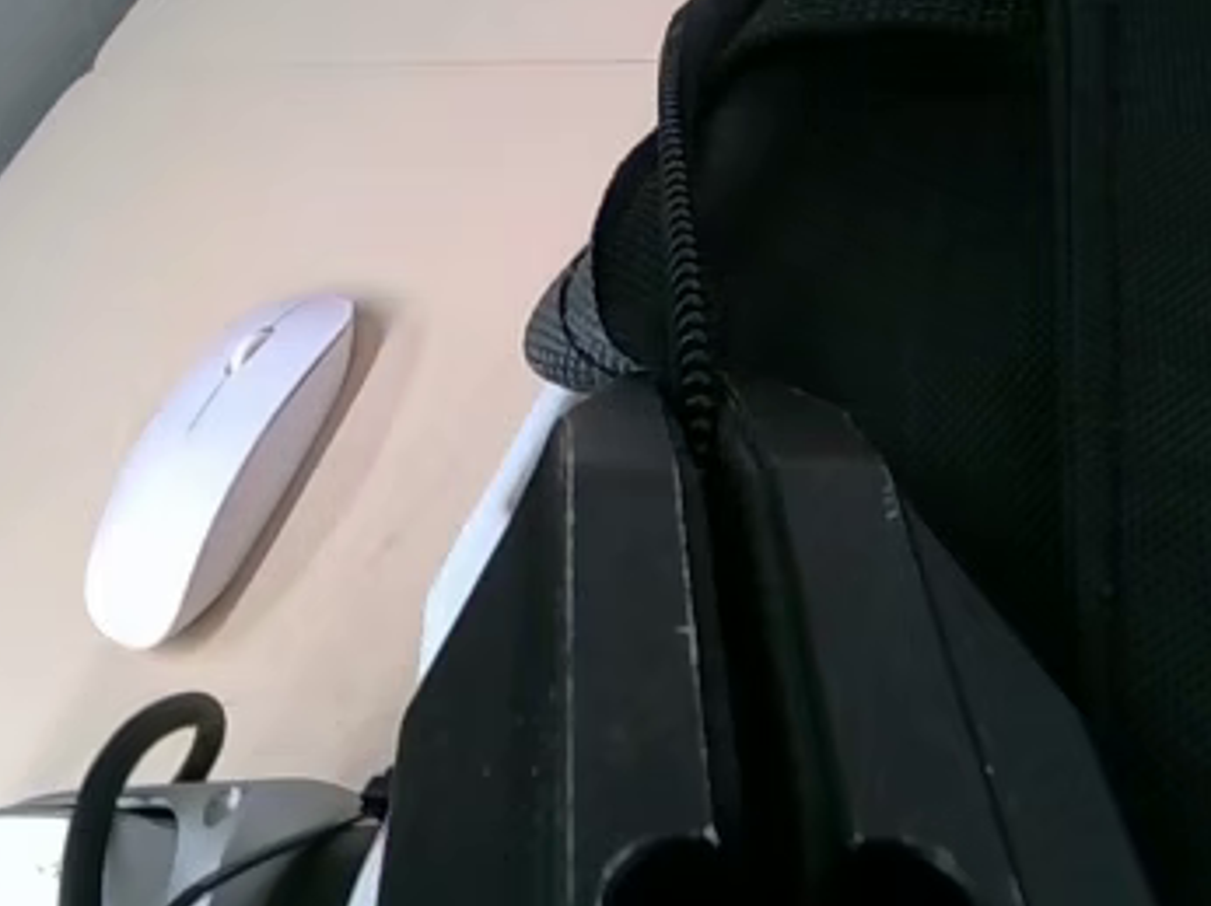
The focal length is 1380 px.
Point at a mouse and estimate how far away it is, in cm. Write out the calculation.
Location: (218, 466)
Edges: (109, 639), (316, 294)
Apparent span = √((316 - 109)² + (639 - 294)²) = 402 px
Real span ≈ 10.9 cm
Depth = focal length × real span / apparent span = 1380 × 10.9 / 402 = 37.4 cm
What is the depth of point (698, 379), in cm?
9.3
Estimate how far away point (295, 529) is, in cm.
36.6
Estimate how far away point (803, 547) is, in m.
0.071
